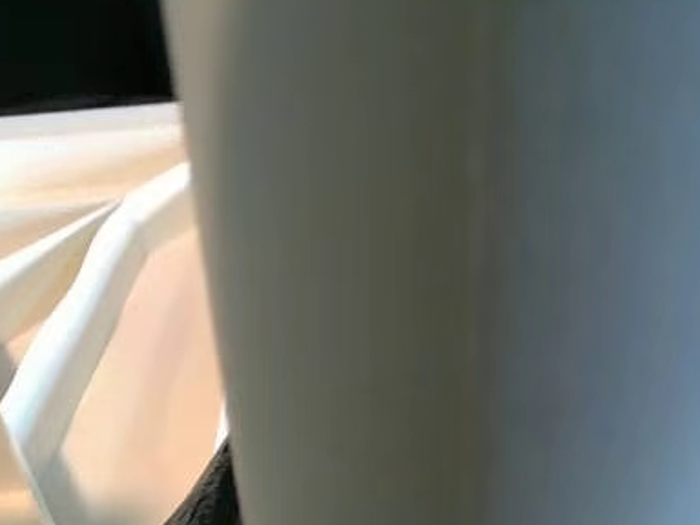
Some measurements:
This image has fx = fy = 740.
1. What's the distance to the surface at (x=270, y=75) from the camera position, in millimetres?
52 millimetres
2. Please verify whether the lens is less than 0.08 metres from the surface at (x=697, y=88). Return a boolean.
True
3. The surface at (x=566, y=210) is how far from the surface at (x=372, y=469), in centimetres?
2.4 centimetres
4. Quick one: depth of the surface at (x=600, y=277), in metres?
0.046 metres
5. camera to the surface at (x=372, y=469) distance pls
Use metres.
0.055 metres
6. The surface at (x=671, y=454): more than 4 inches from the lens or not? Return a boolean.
False
